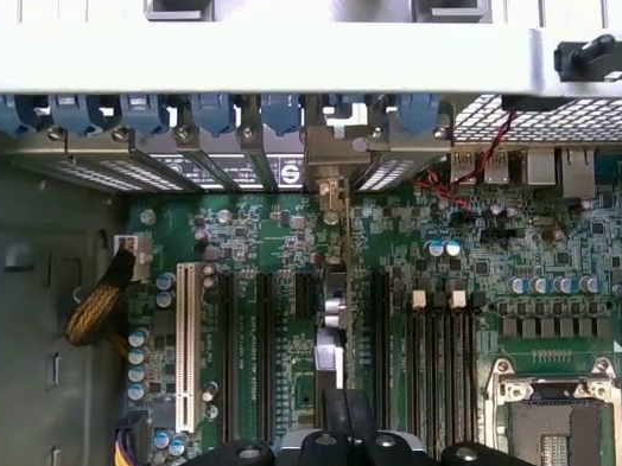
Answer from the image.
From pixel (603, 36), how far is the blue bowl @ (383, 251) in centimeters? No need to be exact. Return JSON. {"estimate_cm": null}
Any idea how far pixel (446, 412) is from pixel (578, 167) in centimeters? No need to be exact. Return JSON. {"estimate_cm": 14}
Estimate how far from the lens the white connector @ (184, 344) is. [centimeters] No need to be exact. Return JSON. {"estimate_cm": 24}
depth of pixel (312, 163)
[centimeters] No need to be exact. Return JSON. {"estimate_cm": 15}
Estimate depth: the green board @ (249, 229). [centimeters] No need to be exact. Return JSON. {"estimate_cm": 26}
